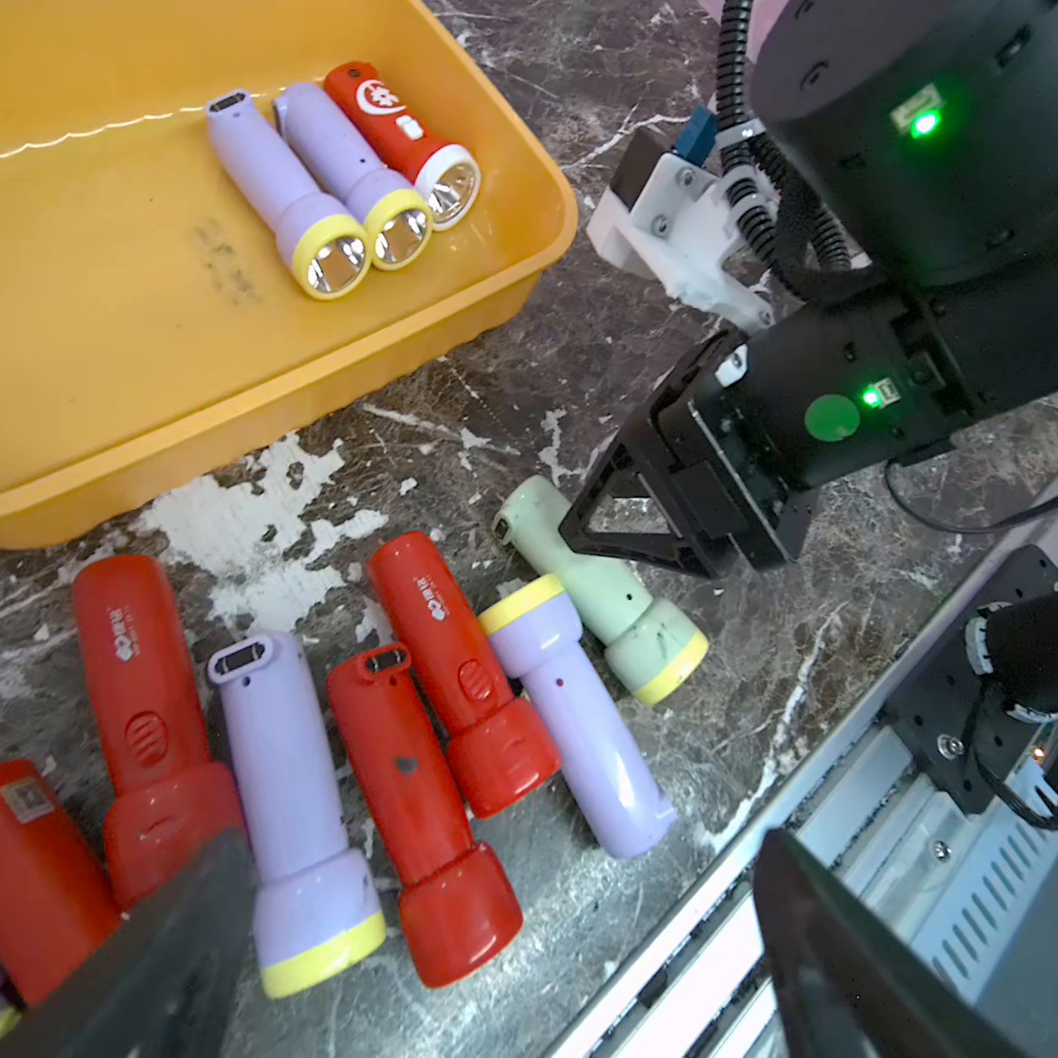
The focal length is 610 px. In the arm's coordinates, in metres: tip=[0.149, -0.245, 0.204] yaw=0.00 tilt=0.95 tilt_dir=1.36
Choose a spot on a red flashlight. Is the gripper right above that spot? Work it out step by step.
Red flashlight: pixel (462, 917)
Where the gripper would land: (384, 837)
Offset right in the image ≈ 0.030 m
Offset up in the image ≈ -0.026 m
Image right, in the arm's axes = (cos(yaw), sin(yaw)) = (cos(0.00), sin(0.00)) = (1.000, 0.000)
Image up, in the arm's axes = (-sin(yaw), cos(yaw)) = (0.000, 1.000)
Move = offset right * image right + offset up * image up = 0.030 * (1.000, 0.000) + (-0.026) * (0.000, 1.000) = (0.030, -0.026) m
Goal = tip + move = (0.149, -0.245) + (0.030, -0.026) = (0.179, -0.271) m
Distance to move = sqrt(0.030^2 + (-0.026)^2) = 0.040 m
Lined up (within 0.02 m)? 0.040 >= 0.02, so no
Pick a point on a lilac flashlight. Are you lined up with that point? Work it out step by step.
Lilac flashlight: pixel (318, 925)
Where the gripper would land: (384, 837)
Offset right in the image ≈ -0.022 m
Offset up in the image ≈ -0.026 m
Image right, in the arm's axes = (cos(yaw), sin(yaw)) = (cos(0.00), sin(0.00)) = (1.000, 0.000)
Image up, in the arm's axes = (-sin(yaw), cos(yaw)) = (0.000, 1.000)
Move = offset right * image right + offset up * image up = -0.022 * (1.000, 0.000) + (-0.026) * (0.000, 1.000) = (-0.022, -0.026) m
Goal = tip + move = (0.149, -0.245) + (-0.022, -0.026) = (0.127, -0.271) m
Distance to move = sqrt((-0.022)^2 + (-0.026)^2) = 0.034 m
Lined up (within 0.02 m)? 0.034 >= 0.02, so no
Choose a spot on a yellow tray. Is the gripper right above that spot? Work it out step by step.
Yellow tray: pixel (25, 322)
Where the gripper would land: (384, 837)
Offset right in the image ≈ -0.193 m
Offset up in the image ≈ 0.219 m
Image right, in the arm's axes = (cos(yaw), sin(yaw)) = (cos(0.00), sin(0.00)) = (1.000, 0.000)
Image up, in the arm's axes = (-sin(yaw), cos(yaw)) = (0.000, 1.000)
Move = offset right * image right + offset up * image up = -0.193 * (1.000, 0.000) + 0.219 * (0.000, 1.000) = (-0.193, 0.219) m
Goal = tip + move = (0.149, -0.245) + (-0.193, 0.219) = (-0.044, -0.026) m
Distance to move = sqrt((-0.193)^2 + 0.219^2) = 0.292 m
Lined up (within 0.02 m)? 0.292 >= 0.02, so no
